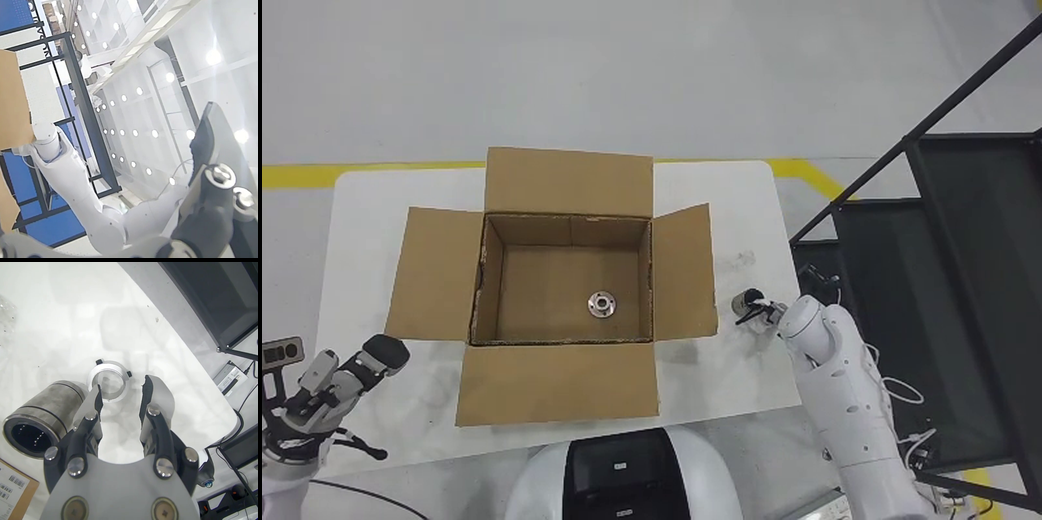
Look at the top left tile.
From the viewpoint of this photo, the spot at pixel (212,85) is 6.01 meters away.
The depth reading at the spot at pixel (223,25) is 5.63 meters.
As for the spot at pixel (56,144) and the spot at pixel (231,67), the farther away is the spot at pixel (231,67).
